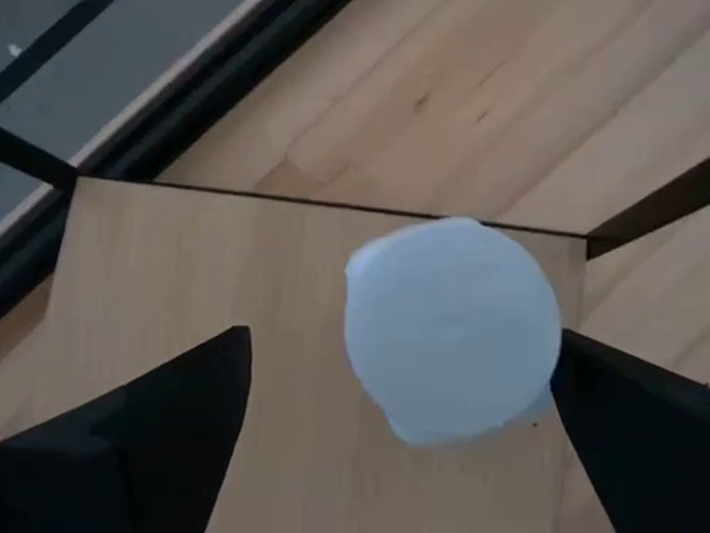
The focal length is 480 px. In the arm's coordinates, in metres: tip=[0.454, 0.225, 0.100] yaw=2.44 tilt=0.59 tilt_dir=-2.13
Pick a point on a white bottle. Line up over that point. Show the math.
White bottle: at (451, 313)
Going straight down, the gripper lands at: (408, 354)
Error right in the picture ≈ 0.008 m
Error up in the picture ≈ 0.005 m
Picture right, in the arm's axes = (cos(yaw), sin(yaw)) = (cos(2.44), sin(2.44)) = (-0.764, 0.645)
Picture up, in the arm's axes = (-sin(yaw), cos(yaw)) = (-0.645, -0.764)
Move = error right * picture right + error up * picture up = 0.008 * (-0.764, 0.645) + 0.005 * (-0.645, -0.764) = (-0.009, 0.001) m
New position = tip + move = (0.454, 0.225) + (-0.009, 0.001) = (0.445, 0.226) m
Distance to move = sqrt((-0.009)^2 + 0.001^2) = 0.009 m
Lined up before the move (within 0.02 m)? 0.009 < 0.02, so yes
